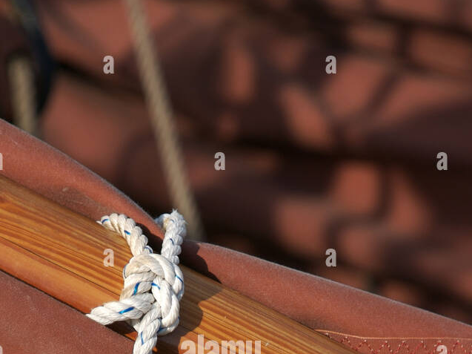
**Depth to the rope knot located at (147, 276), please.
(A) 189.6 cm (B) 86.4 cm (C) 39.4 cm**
B

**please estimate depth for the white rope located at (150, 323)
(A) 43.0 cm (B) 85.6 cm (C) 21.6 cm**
B

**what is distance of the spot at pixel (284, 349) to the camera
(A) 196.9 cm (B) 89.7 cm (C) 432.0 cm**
B

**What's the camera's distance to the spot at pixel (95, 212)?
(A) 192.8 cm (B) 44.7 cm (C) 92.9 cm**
C

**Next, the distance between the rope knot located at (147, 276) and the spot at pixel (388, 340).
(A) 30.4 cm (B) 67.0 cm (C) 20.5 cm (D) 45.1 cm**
C

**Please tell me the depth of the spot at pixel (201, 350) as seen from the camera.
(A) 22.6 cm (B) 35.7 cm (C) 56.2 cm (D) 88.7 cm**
D

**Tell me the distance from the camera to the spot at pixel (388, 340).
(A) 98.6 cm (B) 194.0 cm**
A

